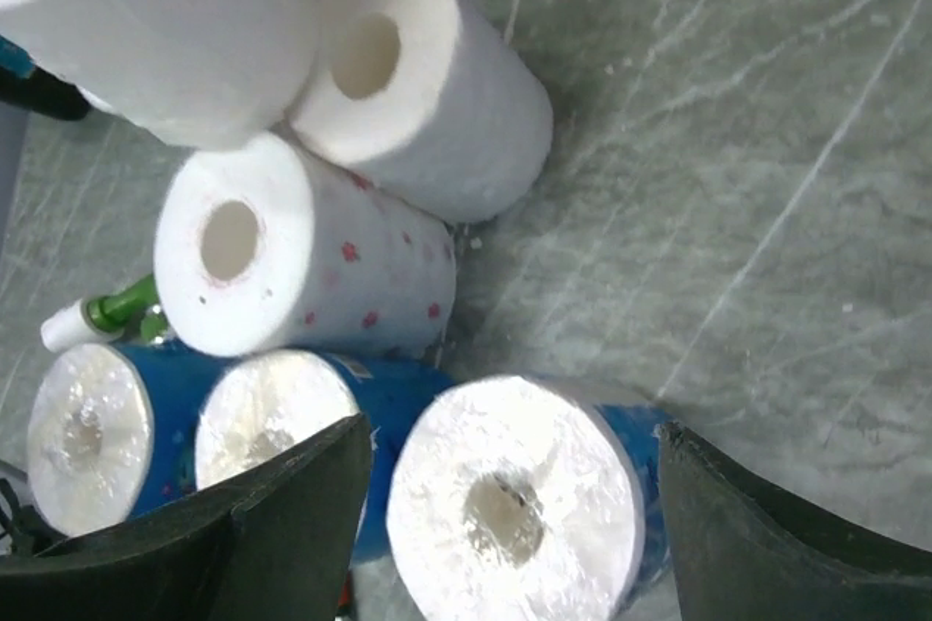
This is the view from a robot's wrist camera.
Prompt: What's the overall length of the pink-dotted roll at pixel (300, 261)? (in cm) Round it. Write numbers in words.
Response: fifteen centimetres

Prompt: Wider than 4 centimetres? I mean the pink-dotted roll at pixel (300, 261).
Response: yes

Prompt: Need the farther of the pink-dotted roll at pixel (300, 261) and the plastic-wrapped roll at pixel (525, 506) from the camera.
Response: the pink-dotted roll

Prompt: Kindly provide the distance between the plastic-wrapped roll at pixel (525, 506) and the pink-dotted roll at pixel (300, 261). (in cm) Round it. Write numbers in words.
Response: fifteen centimetres

